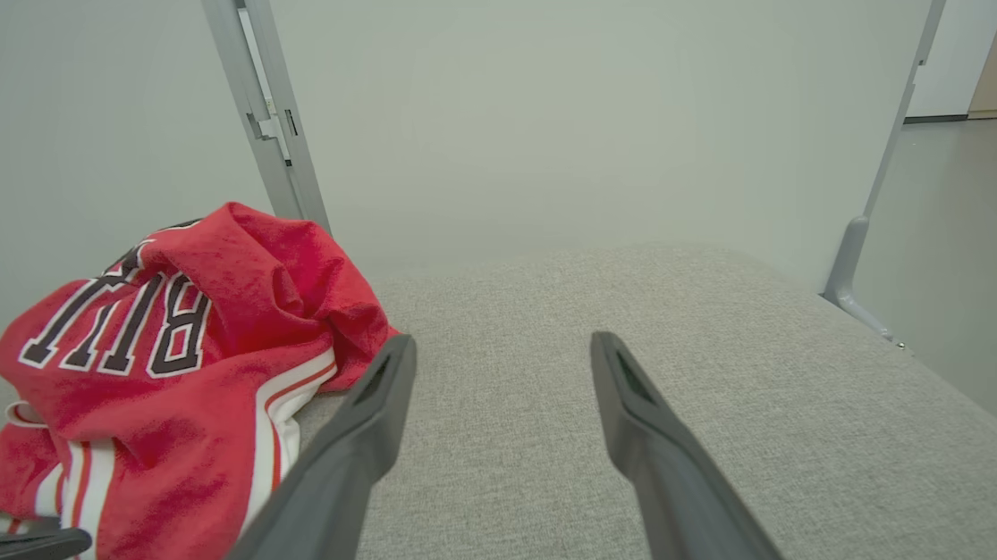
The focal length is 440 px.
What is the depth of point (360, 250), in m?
0.74
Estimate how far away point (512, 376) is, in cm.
28.5
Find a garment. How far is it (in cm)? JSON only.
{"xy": [166, 360], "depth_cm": 23.0}
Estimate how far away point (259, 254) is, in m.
0.23
